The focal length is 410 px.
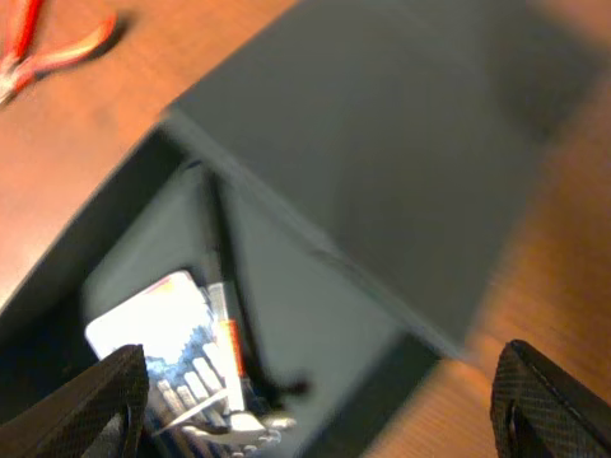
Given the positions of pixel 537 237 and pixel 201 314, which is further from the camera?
pixel 537 237

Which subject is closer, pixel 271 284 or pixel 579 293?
pixel 271 284

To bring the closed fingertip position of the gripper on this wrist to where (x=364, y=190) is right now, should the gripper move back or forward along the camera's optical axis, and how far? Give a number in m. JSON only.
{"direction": "forward", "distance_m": 0.132}

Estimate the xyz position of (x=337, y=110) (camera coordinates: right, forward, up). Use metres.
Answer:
(0.018, 0.241, 0.069)

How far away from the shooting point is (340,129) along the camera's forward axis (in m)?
0.237

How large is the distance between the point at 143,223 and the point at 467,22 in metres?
0.266

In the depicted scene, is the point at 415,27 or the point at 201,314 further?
the point at 415,27

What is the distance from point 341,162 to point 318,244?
50 millimetres

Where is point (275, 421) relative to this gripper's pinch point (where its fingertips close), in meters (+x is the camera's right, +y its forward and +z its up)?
(-0.014, 0.183, -0.096)

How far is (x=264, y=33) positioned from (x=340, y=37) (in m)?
0.054

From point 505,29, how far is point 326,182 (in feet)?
0.621

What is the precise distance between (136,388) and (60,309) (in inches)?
8.88

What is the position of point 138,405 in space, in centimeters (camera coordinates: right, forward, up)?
(-3.7, 8.9, -3.9)

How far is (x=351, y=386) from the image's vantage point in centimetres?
28.6

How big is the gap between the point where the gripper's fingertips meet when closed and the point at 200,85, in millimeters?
165

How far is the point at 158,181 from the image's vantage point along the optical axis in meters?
0.260

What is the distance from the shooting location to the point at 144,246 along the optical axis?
27.7 cm

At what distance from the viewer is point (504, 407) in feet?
0.269

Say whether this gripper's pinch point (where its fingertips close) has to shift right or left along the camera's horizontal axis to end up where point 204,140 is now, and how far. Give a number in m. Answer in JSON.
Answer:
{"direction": "left", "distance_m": 0.044}

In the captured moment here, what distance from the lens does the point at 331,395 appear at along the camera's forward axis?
0.285 m

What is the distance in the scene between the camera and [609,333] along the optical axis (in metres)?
0.305

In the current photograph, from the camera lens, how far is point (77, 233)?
0.686 feet

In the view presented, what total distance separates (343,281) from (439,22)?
19.4 cm

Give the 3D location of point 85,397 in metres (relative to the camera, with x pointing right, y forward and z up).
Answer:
(-0.037, 0.067, -0.028)

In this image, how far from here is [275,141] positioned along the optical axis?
0.709 ft
